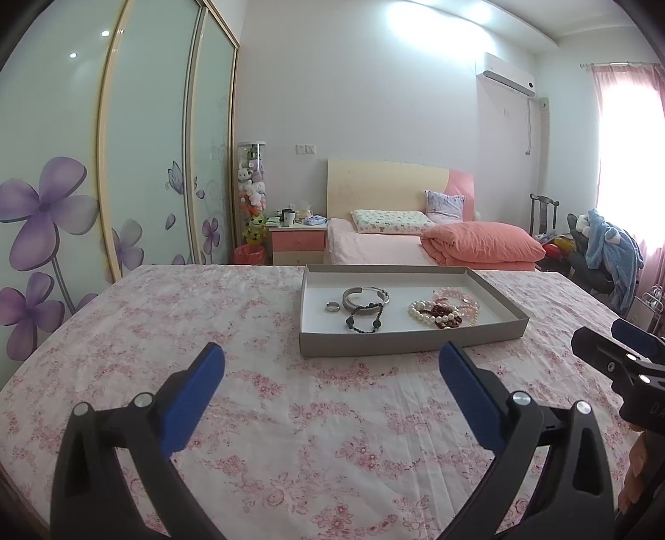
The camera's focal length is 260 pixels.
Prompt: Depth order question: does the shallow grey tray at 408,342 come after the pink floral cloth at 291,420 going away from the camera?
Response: yes

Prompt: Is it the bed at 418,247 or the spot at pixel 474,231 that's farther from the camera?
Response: the bed at 418,247

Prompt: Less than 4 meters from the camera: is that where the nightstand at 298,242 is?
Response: yes

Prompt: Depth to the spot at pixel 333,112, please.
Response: 206.8 centimeters

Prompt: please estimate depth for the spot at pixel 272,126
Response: 207.4 centimeters

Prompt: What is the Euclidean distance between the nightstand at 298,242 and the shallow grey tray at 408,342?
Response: 190.5 centimeters

